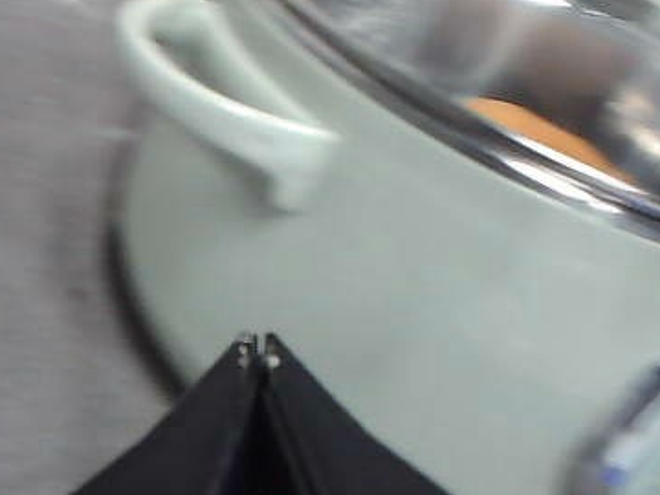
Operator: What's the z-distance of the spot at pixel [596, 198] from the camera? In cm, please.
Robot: roughly 20.2 centimeters
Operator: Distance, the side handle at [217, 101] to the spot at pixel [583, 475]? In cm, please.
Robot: roughly 14.1 centimeters
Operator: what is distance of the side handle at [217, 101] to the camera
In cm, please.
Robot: roughly 20.7 centimeters
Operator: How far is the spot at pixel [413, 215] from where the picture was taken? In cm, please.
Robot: roughly 21.3 centimeters
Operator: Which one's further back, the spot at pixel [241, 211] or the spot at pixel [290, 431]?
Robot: the spot at pixel [241, 211]
